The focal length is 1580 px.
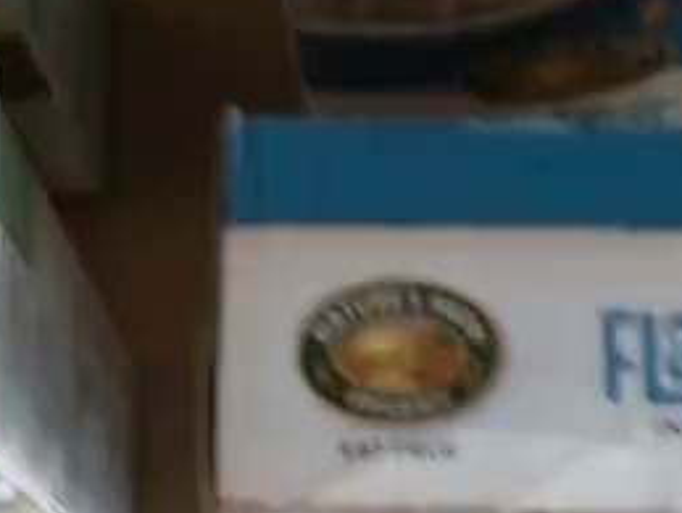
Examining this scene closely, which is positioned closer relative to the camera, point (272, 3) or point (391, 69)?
point (391, 69)

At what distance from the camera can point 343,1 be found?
33.4 cm

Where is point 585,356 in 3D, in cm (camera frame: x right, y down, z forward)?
(3.5, 1.4, 22.8)

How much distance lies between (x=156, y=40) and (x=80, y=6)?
0.188 ft

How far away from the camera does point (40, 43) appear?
36.2 centimetres

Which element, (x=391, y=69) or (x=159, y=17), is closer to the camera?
(x=391, y=69)

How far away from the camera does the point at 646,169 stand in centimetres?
23.8

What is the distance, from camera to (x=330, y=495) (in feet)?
0.73

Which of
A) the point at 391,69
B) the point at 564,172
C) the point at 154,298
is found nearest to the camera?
the point at 564,172

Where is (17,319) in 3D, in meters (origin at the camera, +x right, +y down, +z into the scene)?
(-0.055, 0.011, 0.266)

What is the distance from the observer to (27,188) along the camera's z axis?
0.28m

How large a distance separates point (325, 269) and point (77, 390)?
0.11 metres

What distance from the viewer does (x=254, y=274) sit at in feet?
0.77

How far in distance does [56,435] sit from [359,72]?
0.386ft

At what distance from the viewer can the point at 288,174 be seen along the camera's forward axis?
0.24m

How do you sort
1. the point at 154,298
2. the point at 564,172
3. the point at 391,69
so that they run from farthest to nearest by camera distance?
1. the point at 154,298
2. the point at 391,69
3. the point at 564,172

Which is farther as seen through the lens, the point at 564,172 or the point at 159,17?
the point at 159,17

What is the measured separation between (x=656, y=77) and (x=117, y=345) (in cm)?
14.7

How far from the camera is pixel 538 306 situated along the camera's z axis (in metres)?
0.23

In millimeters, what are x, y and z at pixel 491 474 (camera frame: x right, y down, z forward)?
(21, 31, 223)

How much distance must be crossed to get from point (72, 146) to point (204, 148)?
0.05 metres

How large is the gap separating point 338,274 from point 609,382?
0.138 ft

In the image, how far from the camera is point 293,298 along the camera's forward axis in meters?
0.23
